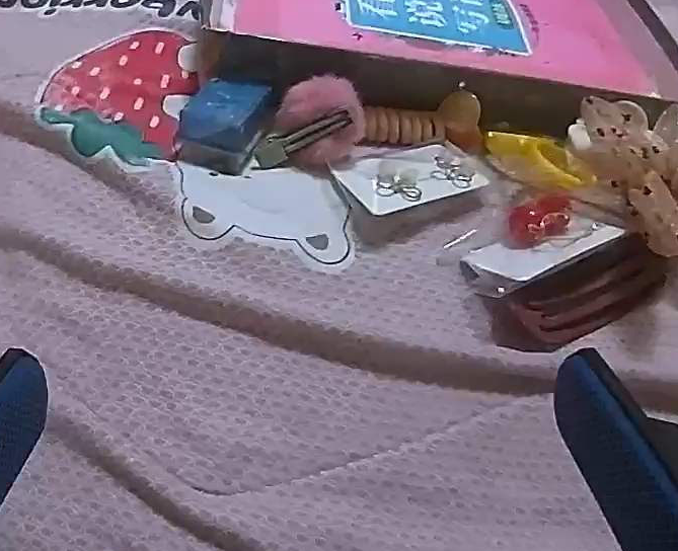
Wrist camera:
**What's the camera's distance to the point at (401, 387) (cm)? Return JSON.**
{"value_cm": 22.4}

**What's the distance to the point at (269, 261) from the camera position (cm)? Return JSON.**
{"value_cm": 24.1}

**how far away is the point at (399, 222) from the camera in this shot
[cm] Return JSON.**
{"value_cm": 26.7}

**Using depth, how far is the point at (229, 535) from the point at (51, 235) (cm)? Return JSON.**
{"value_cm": 13.1}

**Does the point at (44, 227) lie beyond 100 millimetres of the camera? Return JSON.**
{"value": true}

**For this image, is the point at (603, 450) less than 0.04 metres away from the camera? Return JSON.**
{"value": false}

